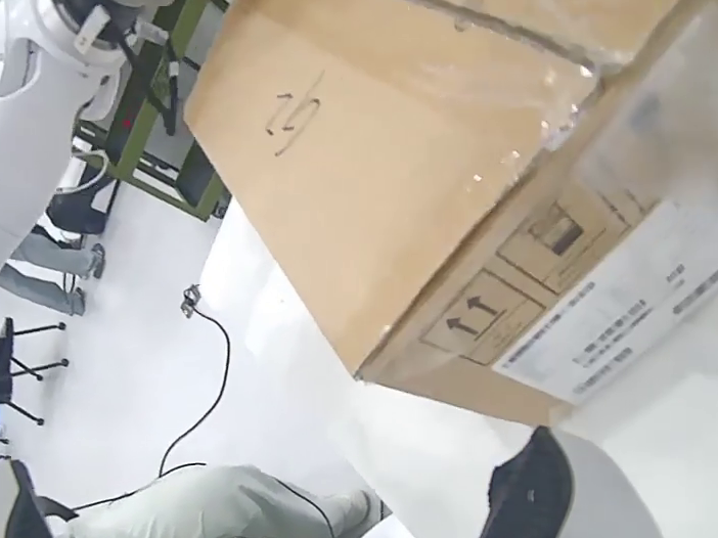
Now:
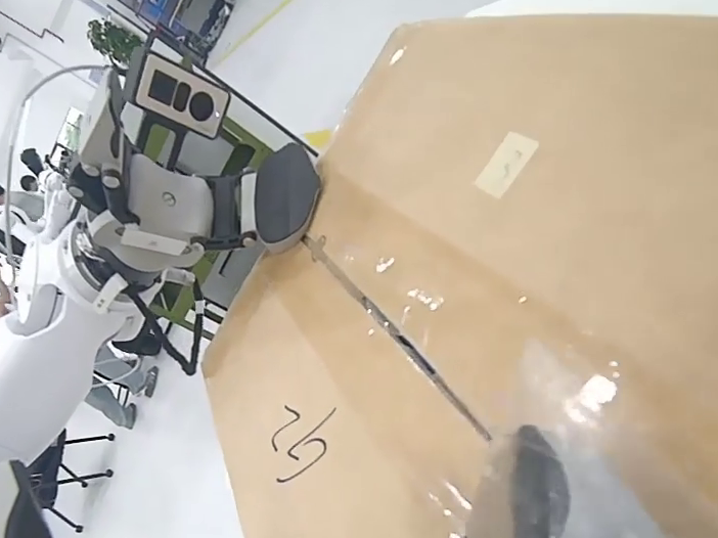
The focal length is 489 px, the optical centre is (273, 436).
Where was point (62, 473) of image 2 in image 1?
[14, 366]
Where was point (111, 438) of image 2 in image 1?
[62, 327]
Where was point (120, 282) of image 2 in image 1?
[102, 15]
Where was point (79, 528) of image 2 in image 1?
[40, 421]
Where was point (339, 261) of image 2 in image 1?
out of view
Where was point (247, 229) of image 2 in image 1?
out of view
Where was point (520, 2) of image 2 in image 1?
out of view
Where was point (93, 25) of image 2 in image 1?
out of view
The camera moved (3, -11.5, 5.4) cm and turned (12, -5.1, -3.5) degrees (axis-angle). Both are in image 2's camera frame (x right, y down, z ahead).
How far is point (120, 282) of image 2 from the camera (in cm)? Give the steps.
Match in image 1: (102, 15)
Lens distortion: too large to triangulate
Estimated depth ≈ 31.2 cm
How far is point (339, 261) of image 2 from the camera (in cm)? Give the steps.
Match in image 1: out of view, so can't triangulate
Estimated depth ≈ 23.5 cm
